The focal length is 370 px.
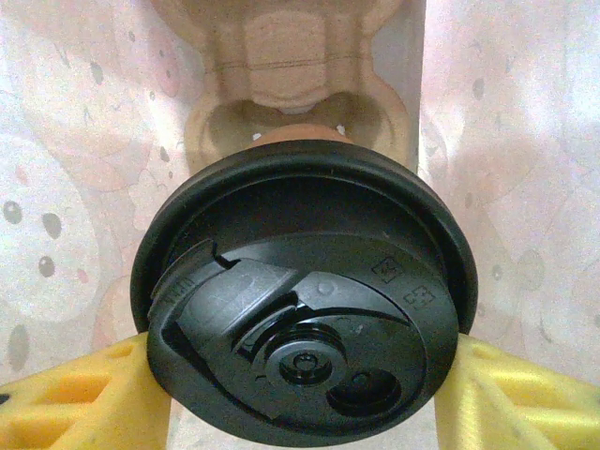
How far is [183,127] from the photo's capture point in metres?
0.179

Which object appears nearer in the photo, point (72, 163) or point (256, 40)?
point (72, 163)

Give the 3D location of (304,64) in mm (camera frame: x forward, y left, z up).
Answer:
(160, -3, 70)

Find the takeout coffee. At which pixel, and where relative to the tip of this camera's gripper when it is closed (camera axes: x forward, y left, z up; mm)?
(305, 281), offset (-24, 0, 23)

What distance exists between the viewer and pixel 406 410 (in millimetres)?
83

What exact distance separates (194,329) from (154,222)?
2.6 centimetres

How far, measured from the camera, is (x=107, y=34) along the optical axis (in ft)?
0.408

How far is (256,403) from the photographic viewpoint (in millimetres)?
84

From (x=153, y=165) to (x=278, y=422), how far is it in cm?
11.3

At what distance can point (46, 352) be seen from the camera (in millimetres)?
88

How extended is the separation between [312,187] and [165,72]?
123 millimetres

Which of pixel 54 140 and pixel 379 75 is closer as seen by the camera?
pixel 54 140

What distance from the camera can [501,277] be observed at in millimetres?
126

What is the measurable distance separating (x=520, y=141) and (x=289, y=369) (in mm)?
93

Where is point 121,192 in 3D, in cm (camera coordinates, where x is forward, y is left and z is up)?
(13.0, 6.3, 1.2)

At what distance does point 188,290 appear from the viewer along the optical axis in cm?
7.1

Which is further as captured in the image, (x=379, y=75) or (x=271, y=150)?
(x=379, y=75)

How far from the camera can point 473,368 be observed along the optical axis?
73 millimetres
